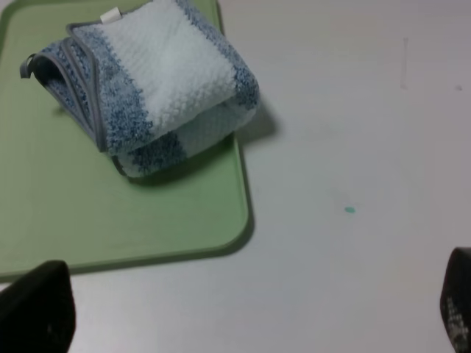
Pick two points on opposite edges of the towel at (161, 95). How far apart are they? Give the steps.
True size ≈ 17.4 cm
Edges: (89, 23), (212, 145)
Size in the image = √((212 − 89)² + (145 − 23)²) = 173 px
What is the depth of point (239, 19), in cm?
55.7
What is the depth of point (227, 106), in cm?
41.2
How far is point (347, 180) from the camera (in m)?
0.427
